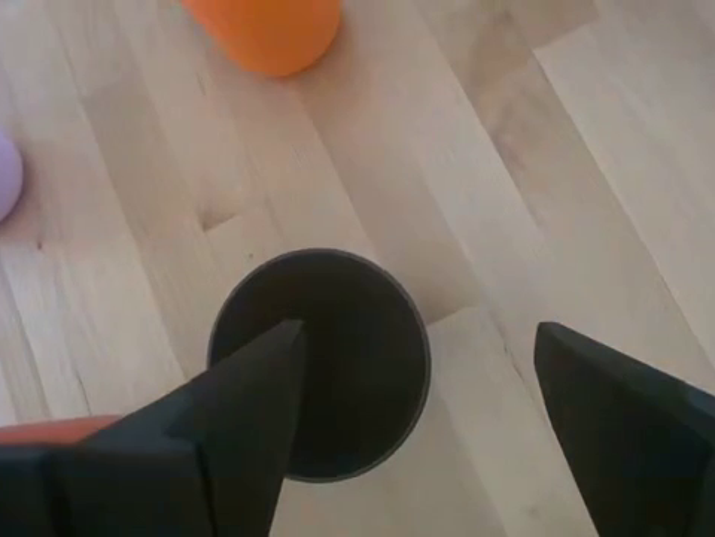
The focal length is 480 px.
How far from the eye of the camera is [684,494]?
0.061m

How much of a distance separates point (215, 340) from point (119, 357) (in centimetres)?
18.6

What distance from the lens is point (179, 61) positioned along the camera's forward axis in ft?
1.086

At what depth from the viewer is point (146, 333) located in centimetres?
30.9

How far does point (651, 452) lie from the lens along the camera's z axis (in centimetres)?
6.7

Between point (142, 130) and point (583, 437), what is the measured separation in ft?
1.081

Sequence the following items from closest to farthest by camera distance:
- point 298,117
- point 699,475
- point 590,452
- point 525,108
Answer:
1. point 699,475
2. point 590,452
3. point 525,108
4. point 298,117

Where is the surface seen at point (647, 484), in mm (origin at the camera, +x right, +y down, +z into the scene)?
(43, 32, 68)

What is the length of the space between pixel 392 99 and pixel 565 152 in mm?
109

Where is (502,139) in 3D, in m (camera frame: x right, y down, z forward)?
(0.086, -0.076, 0.281)

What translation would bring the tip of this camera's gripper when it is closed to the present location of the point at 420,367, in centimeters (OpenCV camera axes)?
(0.3, 1.3, 4.3)

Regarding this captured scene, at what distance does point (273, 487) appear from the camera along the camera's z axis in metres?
0.084

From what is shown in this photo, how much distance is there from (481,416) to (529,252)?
9.5 cm

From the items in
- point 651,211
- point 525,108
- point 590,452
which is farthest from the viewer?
point 525,108

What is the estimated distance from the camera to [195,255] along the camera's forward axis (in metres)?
0.309

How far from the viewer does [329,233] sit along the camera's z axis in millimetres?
294

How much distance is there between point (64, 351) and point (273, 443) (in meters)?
0.294

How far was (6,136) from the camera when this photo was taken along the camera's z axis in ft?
1.123

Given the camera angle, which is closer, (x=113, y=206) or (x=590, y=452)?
(x=590, y=452)

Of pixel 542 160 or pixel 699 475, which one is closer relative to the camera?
pixel 699 475

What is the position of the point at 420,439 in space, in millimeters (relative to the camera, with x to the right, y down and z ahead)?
(36, 95, 267)

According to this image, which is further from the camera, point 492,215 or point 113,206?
point 113,206

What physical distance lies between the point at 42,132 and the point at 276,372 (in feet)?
1.151

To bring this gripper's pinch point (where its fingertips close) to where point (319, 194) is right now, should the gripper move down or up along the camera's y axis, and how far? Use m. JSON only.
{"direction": "up", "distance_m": 0.064}

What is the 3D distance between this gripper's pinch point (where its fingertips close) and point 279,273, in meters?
0.071

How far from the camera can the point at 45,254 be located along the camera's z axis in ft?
1.087

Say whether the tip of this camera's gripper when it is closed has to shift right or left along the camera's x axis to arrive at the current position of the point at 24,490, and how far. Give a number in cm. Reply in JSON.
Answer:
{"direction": "left", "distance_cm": 4.1}
